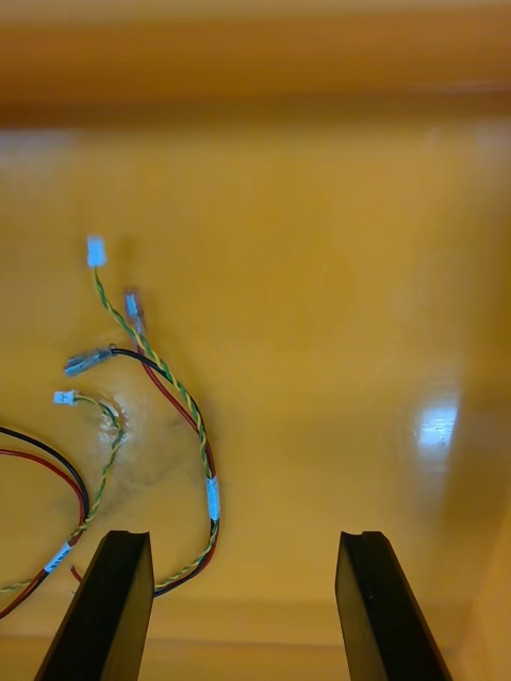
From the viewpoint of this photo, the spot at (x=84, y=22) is 0.106 m away.
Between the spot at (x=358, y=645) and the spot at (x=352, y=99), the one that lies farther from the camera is the spot at (x=352, y=99).
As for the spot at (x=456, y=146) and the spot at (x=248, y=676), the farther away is the spot at (x=248, y=676).
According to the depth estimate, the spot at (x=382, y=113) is 0.114 m from the camera.
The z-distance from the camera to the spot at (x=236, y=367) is 0.152 m.
